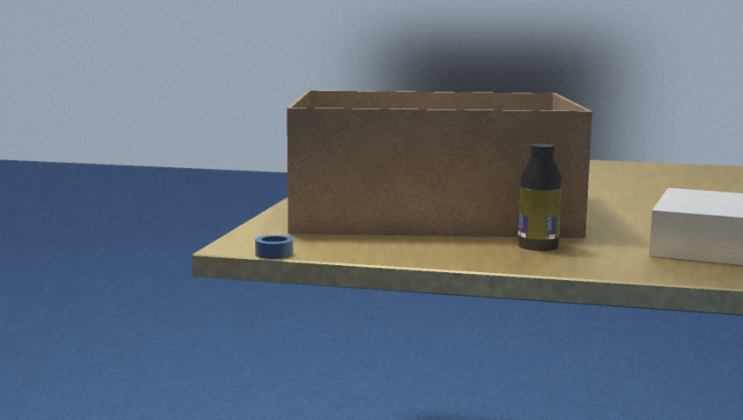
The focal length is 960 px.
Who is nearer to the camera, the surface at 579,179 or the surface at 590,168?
The surface at 579,179.
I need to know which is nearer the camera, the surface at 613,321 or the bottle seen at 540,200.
The bottle seen at 540,200.
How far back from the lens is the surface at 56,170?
6.15 m.
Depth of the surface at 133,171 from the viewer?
6.14 m.
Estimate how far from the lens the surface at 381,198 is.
1.29 m.
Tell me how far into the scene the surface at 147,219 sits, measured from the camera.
4.72 m.
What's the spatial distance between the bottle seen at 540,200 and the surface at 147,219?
3.75 m.
